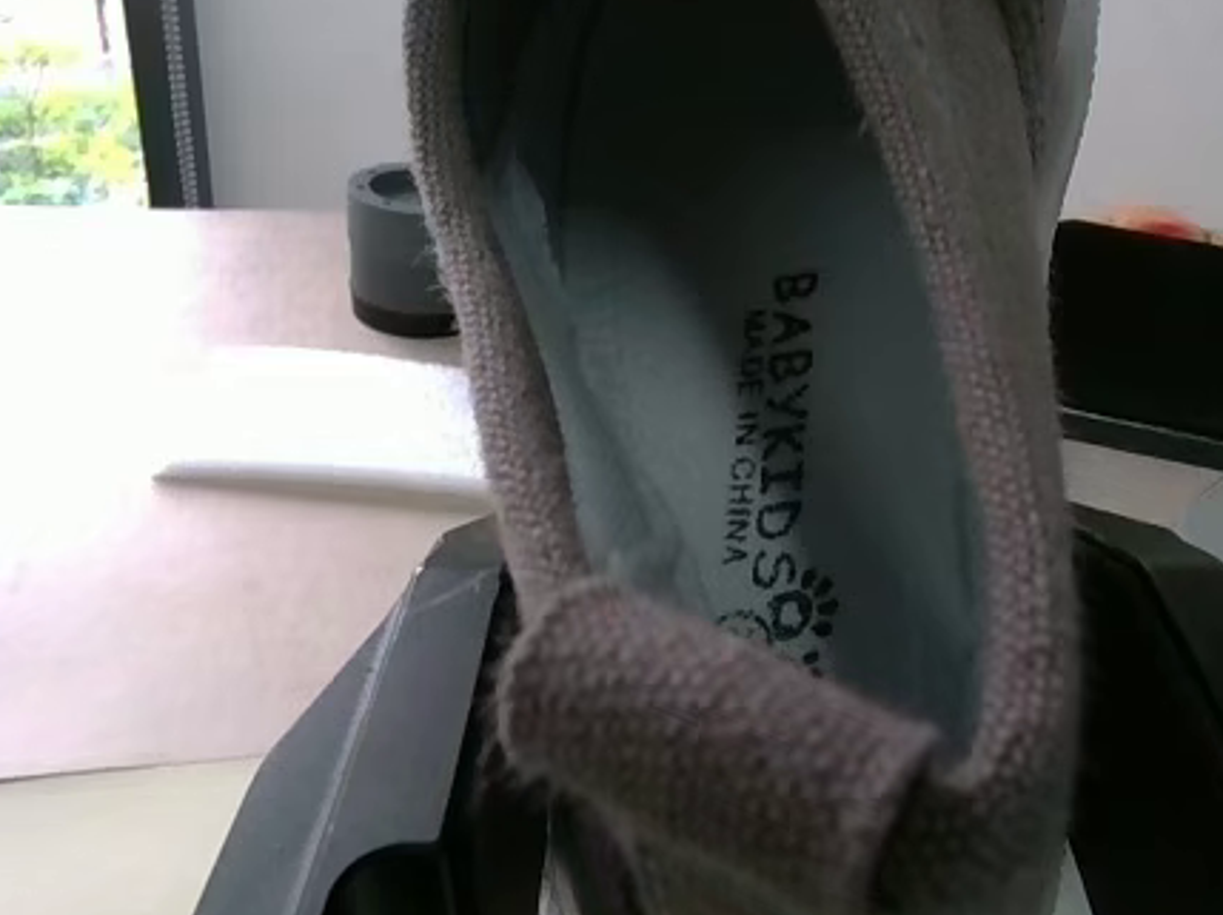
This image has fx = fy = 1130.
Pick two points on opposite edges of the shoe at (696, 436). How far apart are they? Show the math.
Real size ≈ 3.8 cm
Opposite edges: (483, 436), (1056, 436)
Size in pixels = 1056 - 483 = 573 px
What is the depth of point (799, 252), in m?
0.11
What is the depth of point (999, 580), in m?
0.06
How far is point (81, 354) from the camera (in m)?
0.45
